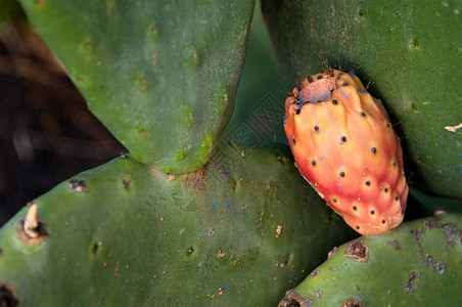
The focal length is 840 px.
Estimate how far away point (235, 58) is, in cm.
33.8
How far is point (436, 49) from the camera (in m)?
0.334
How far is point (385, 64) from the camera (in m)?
0.358
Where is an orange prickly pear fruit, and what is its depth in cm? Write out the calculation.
Pixel: (348, 150)
Edges: (309, 77), (388, 228)
Apparent size = √((388 - 309)² + (228 - 77)²) = 170 px
Actual size ≈ 7.0 cm
Distance from the camera = focal length · actual size / apparent size = 840 · 7.0 / 170 = 34.6 cm
